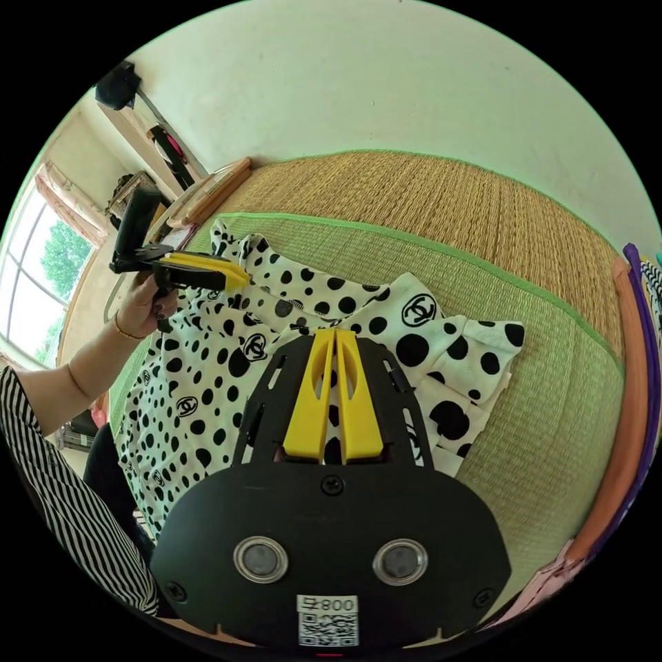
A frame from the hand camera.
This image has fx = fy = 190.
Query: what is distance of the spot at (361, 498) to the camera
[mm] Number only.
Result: 41
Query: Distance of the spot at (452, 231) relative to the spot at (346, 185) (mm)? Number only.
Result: 275
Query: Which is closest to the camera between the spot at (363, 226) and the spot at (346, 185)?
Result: spot at (363, 226)
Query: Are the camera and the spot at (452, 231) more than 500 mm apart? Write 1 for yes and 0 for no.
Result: 0
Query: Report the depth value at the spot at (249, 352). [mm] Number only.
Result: 276
